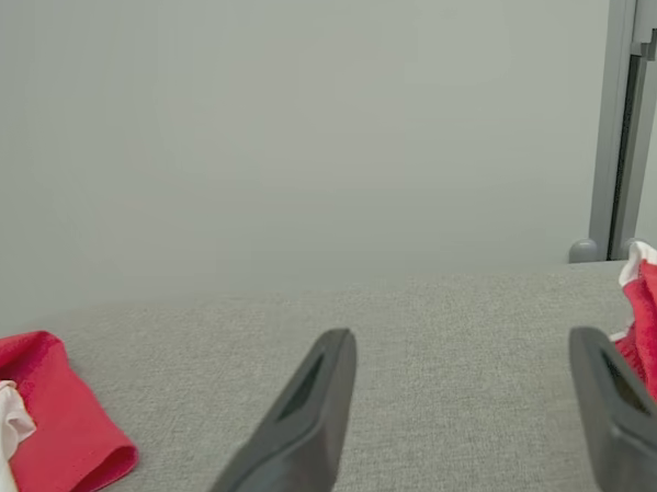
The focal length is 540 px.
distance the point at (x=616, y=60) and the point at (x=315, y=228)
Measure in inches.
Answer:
16.9 in.
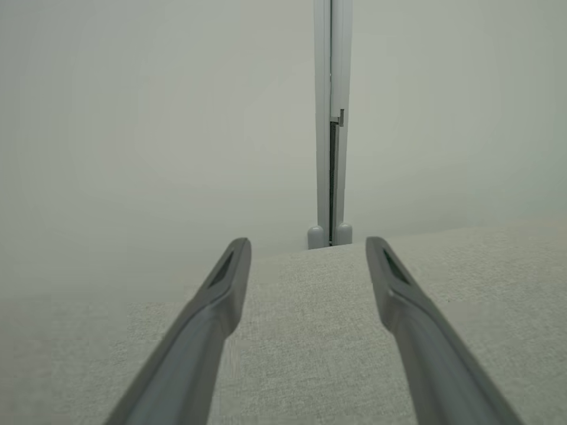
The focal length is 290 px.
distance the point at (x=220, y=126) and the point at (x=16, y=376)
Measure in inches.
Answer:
18.3 in.
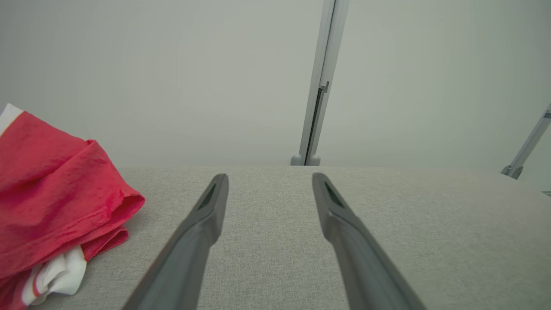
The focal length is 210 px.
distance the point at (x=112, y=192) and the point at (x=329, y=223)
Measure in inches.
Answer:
10.3 in.
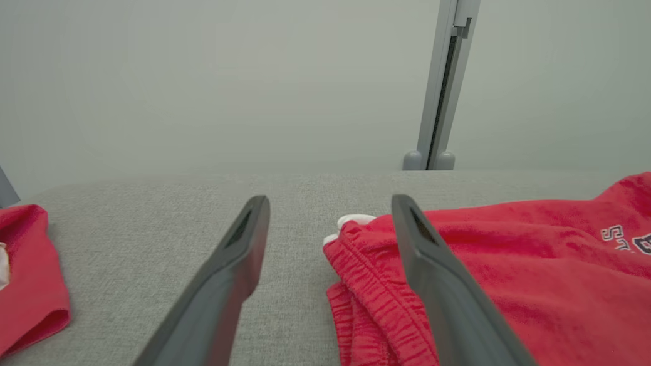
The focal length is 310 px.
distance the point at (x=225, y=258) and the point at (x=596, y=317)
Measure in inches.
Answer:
6.9 in.
